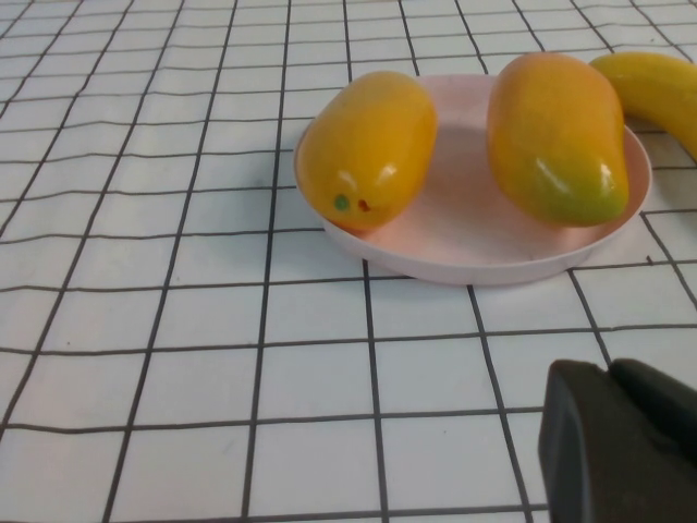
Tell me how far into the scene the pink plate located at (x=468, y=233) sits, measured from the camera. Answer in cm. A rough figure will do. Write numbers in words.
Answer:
Thirty-three centimetres
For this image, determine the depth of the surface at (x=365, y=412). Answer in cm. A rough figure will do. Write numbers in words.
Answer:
Twenty-six centimetres
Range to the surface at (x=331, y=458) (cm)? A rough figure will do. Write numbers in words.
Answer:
Twenty-four centimetres
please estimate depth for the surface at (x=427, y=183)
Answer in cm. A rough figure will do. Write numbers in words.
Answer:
Thirty-seven centimetres
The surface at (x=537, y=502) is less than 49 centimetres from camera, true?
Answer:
Yes
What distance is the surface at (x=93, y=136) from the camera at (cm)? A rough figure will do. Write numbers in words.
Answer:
Forty-two centimetres
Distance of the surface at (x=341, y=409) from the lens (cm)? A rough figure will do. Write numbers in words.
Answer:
Twenty-six centimetres
